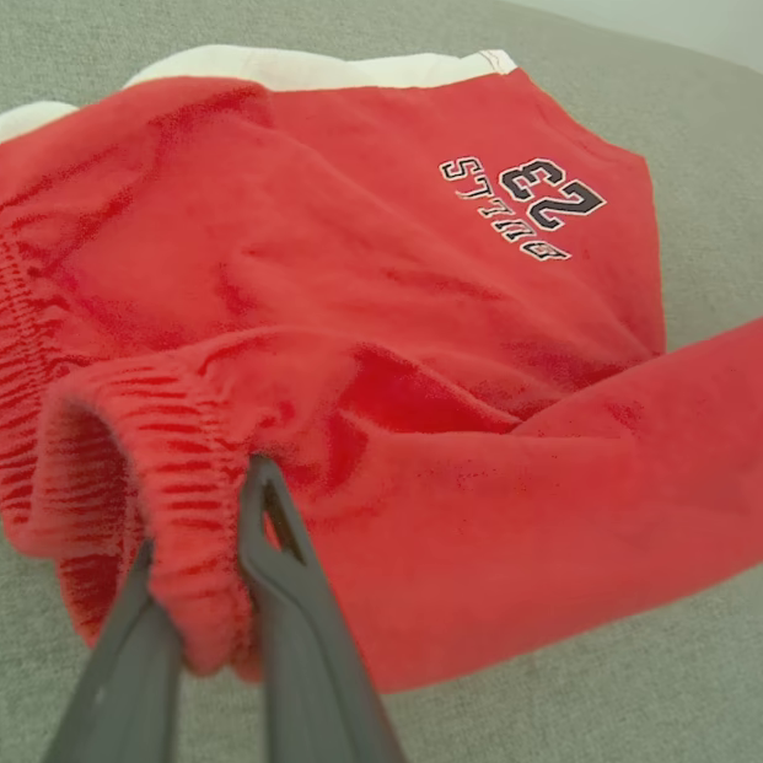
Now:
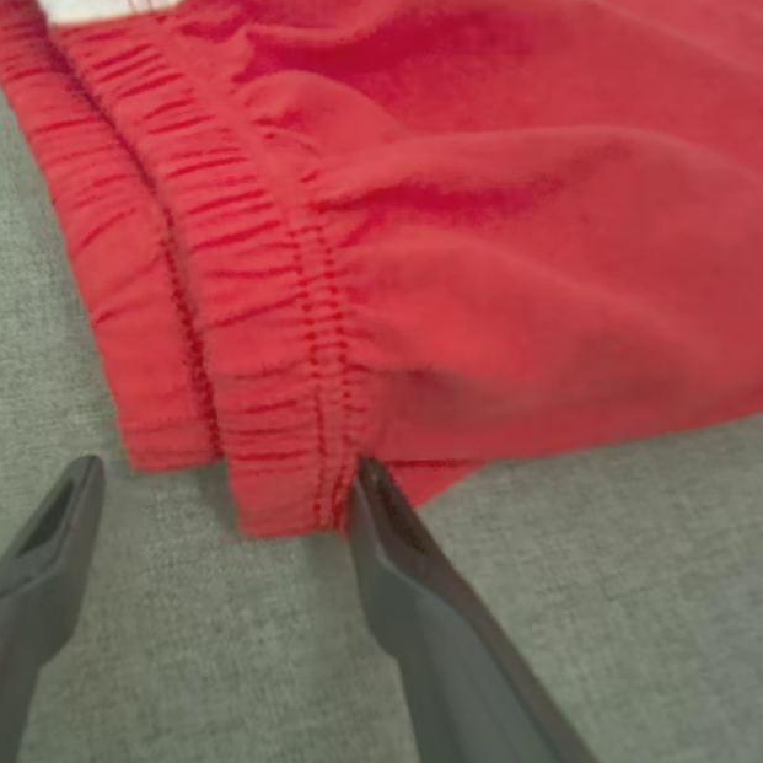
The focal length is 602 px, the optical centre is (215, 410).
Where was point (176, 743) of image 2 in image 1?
out of view
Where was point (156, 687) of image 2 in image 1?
out of view
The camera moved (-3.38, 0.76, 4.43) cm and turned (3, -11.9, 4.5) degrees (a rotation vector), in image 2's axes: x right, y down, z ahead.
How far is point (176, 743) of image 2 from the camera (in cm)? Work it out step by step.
In image 1: out of view, so can't triangulate
Depth ≈ 8.8 cm
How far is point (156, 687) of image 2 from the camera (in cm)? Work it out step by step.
In image 1: out of view, so can't triangulate
Depth ≈ 9.1 cm
